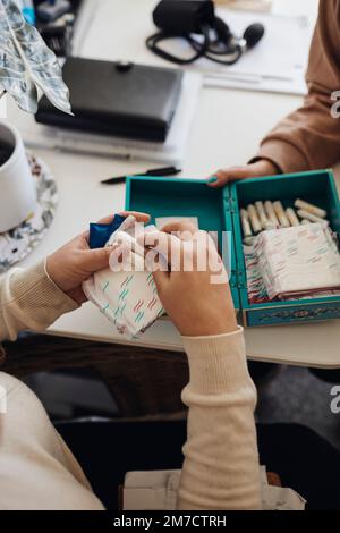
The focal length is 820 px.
the depth at the black pen on desk?
A. 1244 mm
B. 698 mm
C. 392 mm
A
Could you check which is nearer to the camera, point (45,381) or point (77,264)?
A. point (45,381)
B. point (77,264)
B
I'm trying to tell which is farther from the camera, point (17,450) or point (149,453).
A. point (149,453)
B. point (17,450)
A
Please report the distance between the lens and the white sanitary pad wrapper seen at (126,289).
A. 1001 mm
B. 571 mm
A
Estimate the distance that separates the black pen on desk seen at (146,172) and the white sanitary pad wrapper seen at (126,289).
A. 297 mm
B. 1319 mm
C. 141 mm
D. 626 mm
A
